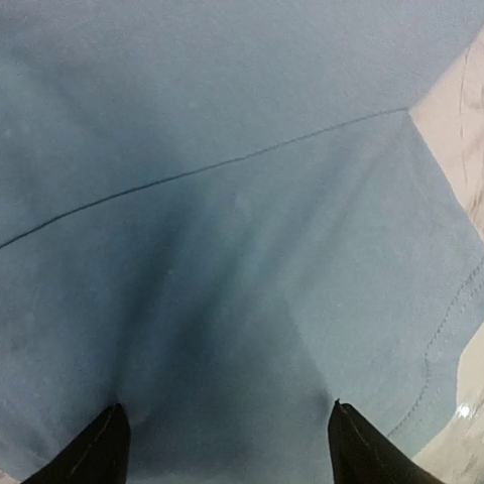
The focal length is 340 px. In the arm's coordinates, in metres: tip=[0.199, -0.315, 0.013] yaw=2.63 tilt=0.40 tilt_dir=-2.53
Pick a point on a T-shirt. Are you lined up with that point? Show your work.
T-shirt: at (179, 211)
Where the gripper would land: (225, 418)
Offset right in the image ~ -0.011 m
Offset up in the image ~ 0.064 m
Image right, in the arm's axes = (cos(yaw), sin(yaw)) = (cos(2.63), sin(2.63)) = (-0.872, 0.490)
Image up, in the arm's axes = (-sin(yaw), cos(yaw)) = (-0.490, -0.872)
Move = offset right * image right + offset up * image up = -0.011 * (-0.872, 0.490) + 0.064 * (-0.490, -0.872) = (-0.022, -0.061) m
Target = tip + move = (0.199, -0.315) + (-0.022, -0.061) = (0.177, -0.376) m
Length of the move = sqrt((-0.022)**2 + (-0.061)**2) = 0.065 m
Lined up (within 0.02 m)? 0.065 >= 0.02, so no
